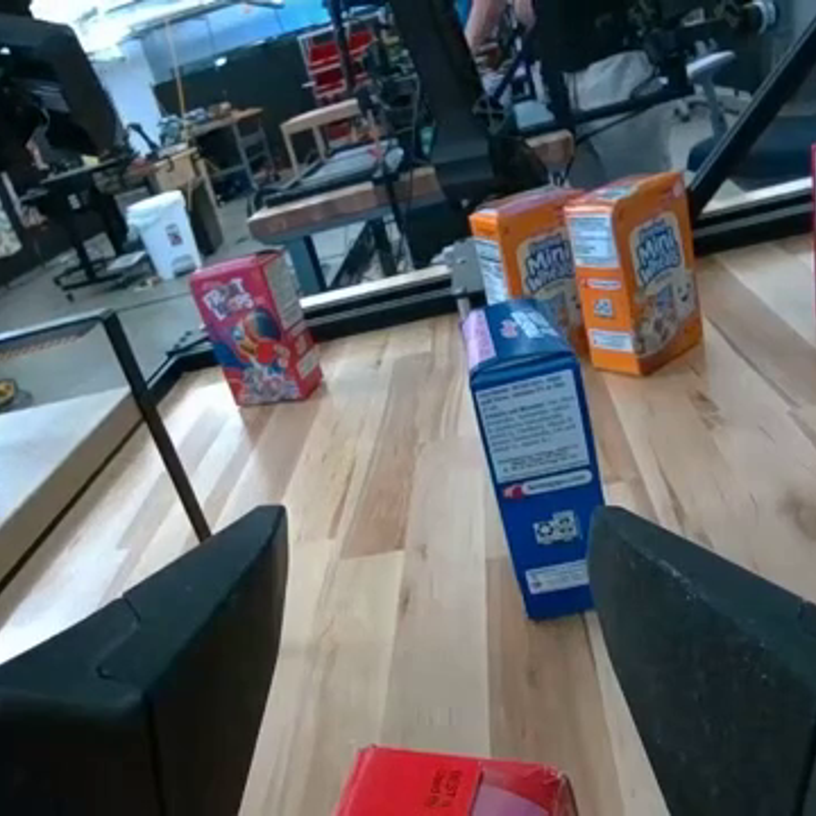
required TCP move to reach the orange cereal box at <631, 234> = 149 millimeters to the right; 3 millimeters up; 385 millimeters forward
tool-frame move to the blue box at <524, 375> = 43 millimeters to the right; 25 millimeters down; 166 millimeters forward
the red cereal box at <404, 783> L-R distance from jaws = 6 millimeters to the left
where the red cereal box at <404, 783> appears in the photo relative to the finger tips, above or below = below
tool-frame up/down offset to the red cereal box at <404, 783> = 44 millimeters down
